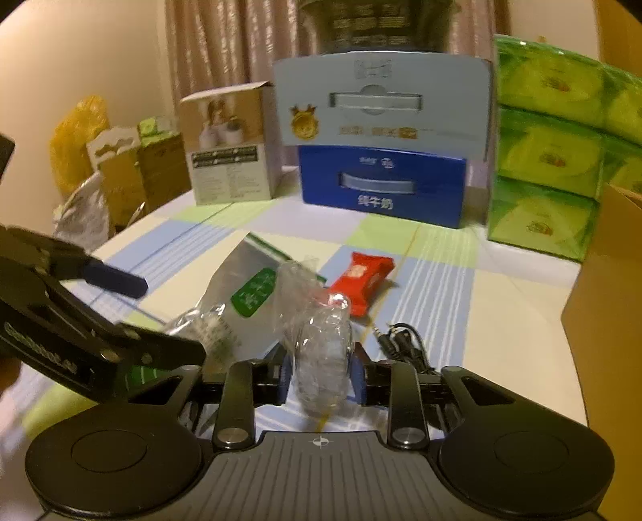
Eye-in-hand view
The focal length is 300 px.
farthest of the surface at (133, 231) and the surface at (422, 165): the surface at (133, 231)
straight-line distance the surface at (118, 190) to the surface at (422, 165): 1121 mm
the surface at (506, 148)-to-surface at (154, 71) depth gap: 1091 mm
farther item, the surface at (287, 288) vs the surface at (118, 190): the surface at (118, 190)
estimated 3D distance, the surface at (324, 395) to the surface at (154, 71): 2103 mm
